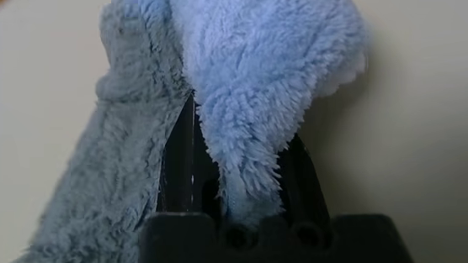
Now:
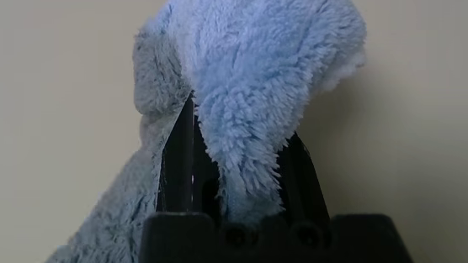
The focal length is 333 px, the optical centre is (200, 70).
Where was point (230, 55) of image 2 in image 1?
moved
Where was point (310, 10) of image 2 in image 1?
moved
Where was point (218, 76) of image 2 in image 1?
moved
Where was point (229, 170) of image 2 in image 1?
moved
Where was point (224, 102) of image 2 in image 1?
moved
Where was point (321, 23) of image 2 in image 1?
moved
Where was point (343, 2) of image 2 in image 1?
moved
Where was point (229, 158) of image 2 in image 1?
moved
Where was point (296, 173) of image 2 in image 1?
on the gripper
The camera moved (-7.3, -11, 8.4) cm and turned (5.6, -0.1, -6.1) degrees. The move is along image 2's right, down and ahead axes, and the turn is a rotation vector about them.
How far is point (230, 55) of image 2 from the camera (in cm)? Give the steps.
In image 1: it moved, so can't triangulate
Depth ~ 8.4 cm
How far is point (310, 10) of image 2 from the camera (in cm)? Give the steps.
In image 1: it moved, so can't triangulate
Depth ~ 8.7 cm
